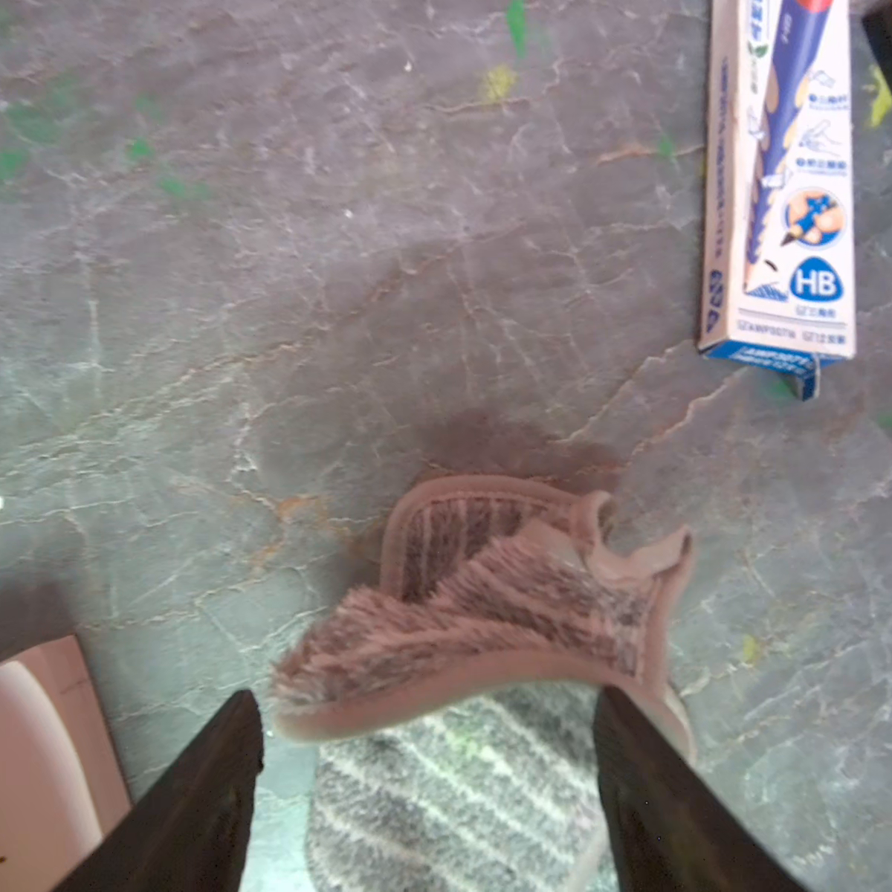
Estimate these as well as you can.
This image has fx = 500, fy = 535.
Input: Is the gripper going to be short of the crumpled grey striped cloth at (x=477, y=618) even after moving 0.6 inches in the direction it points?
Output: yes
